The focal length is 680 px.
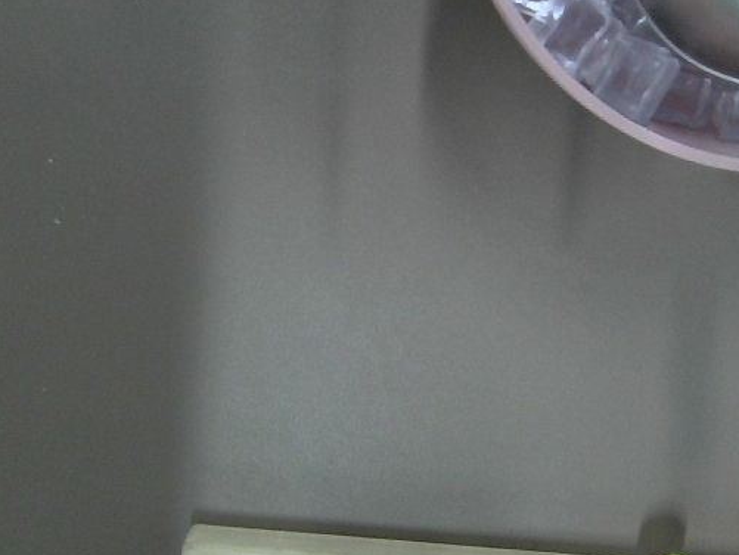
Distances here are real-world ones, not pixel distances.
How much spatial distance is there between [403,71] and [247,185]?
0.080 metres

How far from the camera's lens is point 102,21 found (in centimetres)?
27.2

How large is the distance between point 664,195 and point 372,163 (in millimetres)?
125

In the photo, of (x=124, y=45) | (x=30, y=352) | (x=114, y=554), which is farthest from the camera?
(x=114, y=554)

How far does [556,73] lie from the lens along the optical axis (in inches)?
7.28

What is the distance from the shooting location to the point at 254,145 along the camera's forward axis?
282mm

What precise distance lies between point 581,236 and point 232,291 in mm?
152

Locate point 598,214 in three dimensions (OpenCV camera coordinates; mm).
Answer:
(98, -27, 287)

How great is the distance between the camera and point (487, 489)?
0.316m

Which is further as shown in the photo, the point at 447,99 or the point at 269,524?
the point at 269,524

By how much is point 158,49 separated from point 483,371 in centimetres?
19.2

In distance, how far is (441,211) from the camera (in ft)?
0.944

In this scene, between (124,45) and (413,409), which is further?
(413,409)

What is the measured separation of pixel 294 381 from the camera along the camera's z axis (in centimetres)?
30.5

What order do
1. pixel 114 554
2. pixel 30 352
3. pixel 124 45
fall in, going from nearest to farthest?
pixel 124 45, pixel 30 352, pixel 114 554

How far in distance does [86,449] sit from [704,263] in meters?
0.285

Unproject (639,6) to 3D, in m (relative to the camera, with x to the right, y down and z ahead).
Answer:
(0.082, -0.083, 0.202)

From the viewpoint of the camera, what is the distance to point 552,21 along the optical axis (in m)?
0.204

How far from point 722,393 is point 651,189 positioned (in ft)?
0.330

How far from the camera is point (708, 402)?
30.6 cm

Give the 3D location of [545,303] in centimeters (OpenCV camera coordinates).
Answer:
(7.7, 1.1, 29.6)

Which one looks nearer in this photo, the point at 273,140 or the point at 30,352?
the point at 273,140

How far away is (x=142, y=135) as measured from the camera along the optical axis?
0.924ft
